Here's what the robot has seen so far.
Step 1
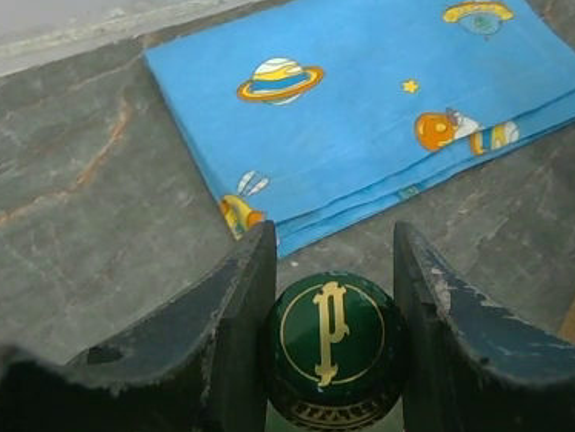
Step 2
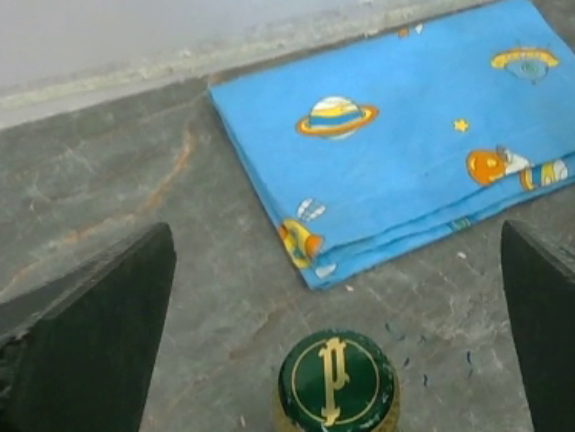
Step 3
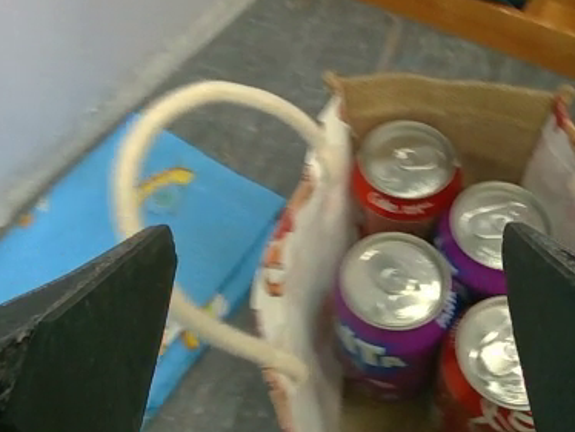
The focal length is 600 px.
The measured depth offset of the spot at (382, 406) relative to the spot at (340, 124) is 0.054 meters.
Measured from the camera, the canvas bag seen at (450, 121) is 0.343 meters away.
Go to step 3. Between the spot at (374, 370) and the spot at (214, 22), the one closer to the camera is the spot at (374, 370).
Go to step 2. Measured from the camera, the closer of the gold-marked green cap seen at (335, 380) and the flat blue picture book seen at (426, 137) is the gold-marked green cap.
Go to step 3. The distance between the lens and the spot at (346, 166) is 0.355 meters.
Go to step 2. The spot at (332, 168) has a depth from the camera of 0.391 meters.
